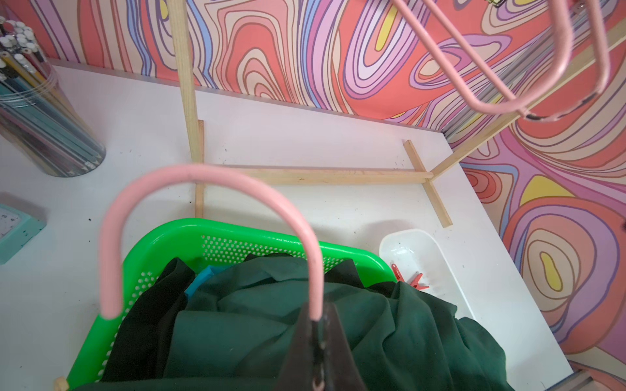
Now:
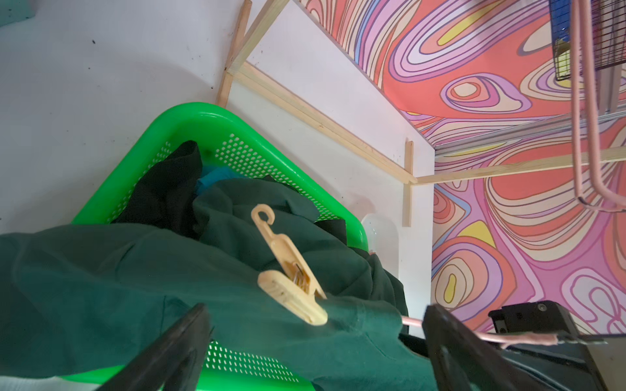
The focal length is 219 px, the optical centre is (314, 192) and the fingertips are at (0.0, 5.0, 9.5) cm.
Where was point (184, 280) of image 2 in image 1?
out of view
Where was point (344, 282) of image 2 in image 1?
[361, 334]
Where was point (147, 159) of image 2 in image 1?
[125, 297]
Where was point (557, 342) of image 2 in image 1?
out of view
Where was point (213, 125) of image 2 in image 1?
[183, 236]
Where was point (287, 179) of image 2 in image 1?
[272, 248]
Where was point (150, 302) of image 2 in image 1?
out of view
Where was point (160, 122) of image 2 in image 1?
[130, 259]
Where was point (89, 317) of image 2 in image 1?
out of view
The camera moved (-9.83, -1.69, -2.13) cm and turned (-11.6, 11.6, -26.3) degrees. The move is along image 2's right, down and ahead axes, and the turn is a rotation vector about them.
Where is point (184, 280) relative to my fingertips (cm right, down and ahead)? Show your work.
Same point in image 1: out of view, so can't triangulate
Depth ≈ 14.8 cm
Right of the camera ≈ -8.8 cm
Down from the camera ≈ 5.6 cm
Offset = (right, down, depth) - fingertips = (-8.8, 5.6, 14.8) - (0.0, 5.0, 9.5) = (-8.8, 0.6, 5.3) cm
Would the fingertips close on that exact spot? no
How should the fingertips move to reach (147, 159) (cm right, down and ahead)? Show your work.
Same point in image 1: (125, 297)
Lens distortion: small
Corrected for the turn = (125, 297) rotated by (11.6, -11.6, 26.3) degrees = (16, 145)
Shift in x = 16 - 147 = -131 px
Pixels from centre = 16 - 314 = -298 px
Depth = (focal length · move right - pixels from centre · move ahead) / shift = (219 · (-9.83) - (-298) · (-2.13)) / (-131) = (-2152.77 - 634.74) / (-131) = -2787.51 / (-131) = 21.3 cm
Right of the camera ≈ -16.3 cm
Down from the camera ≈ -3.0 cm
Offset = (right, down, depth) - fingertips = (-16.3, -3.0, 21.3) - (0.0, 5.0, 9.5) = (-16.3, -8.0, 11.8) cm
Would the fingertips close on that exact spot? no
